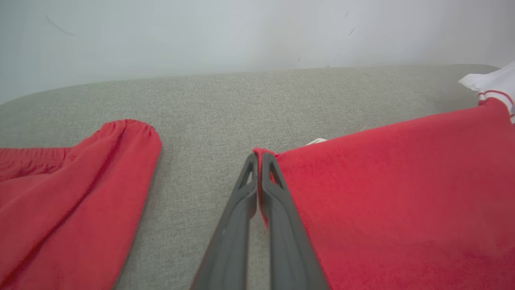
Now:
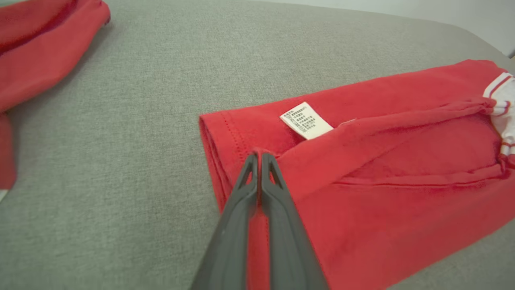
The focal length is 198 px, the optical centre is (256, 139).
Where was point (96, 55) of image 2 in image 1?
[151, 207]
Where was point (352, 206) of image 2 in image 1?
out of view
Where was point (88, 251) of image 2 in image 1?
out of view
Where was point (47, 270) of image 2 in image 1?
out of view
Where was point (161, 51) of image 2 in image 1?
[225, 192]
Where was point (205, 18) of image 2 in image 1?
[261, 120]
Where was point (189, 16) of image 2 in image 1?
[243, 120]
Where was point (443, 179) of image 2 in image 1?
out of view
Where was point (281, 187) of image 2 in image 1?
on the gripper
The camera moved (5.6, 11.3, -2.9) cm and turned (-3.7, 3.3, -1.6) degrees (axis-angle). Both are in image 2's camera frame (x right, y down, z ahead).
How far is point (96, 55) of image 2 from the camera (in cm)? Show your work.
Same point in image 1: (151, 207)
Lens distortion: small
Without the rotation = (151, 207) rotated by (3.7, -3.3, 1.6) degrees = (136, 192)
Disparity in y = 192 − 55 = 137 px
Pixels from centre = 192 − 139 = 53 px
Depth = (focal length × move down − pixels from centre × move ahead) / disparity = (198 × 11.3 − 53 × (-2.9)) / 137 = (2237.4 − (-153.7)) / 137 = 2391.1 / 137 = 17.5 cm
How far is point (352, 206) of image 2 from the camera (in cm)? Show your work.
Same point in image 1: out of view, so can't triangulate
Depth by eye ≈ 12.9 cm
